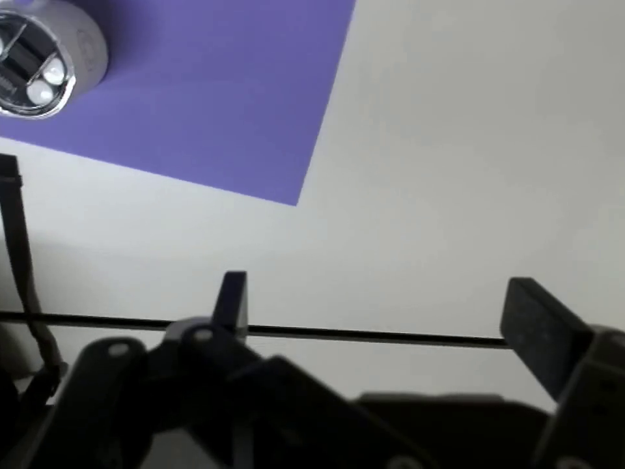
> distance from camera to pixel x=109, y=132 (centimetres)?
49.6 centimetres
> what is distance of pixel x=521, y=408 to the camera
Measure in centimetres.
9.7 centimetres
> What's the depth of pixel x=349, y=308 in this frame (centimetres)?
63.4 centimetres
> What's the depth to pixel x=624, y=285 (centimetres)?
64.4 centimetres
